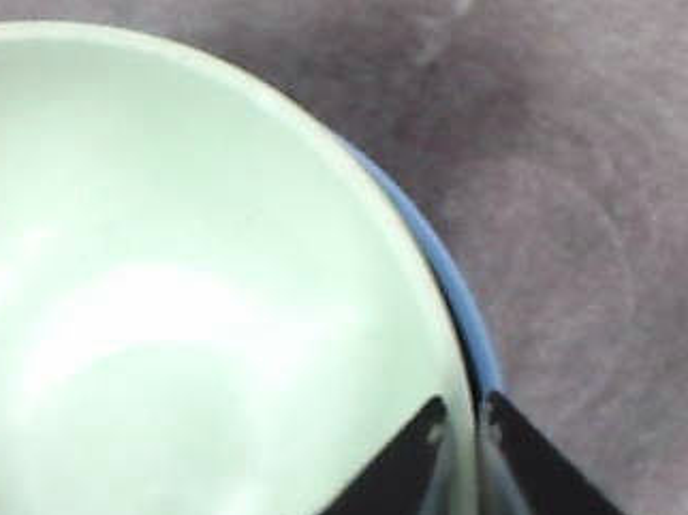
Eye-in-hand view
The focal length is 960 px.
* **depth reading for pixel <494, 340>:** 0.20 metres
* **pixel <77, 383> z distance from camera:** 0.18 metres
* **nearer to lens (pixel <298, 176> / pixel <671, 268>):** pixel <298, 176>
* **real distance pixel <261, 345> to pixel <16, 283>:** 0.04 metres
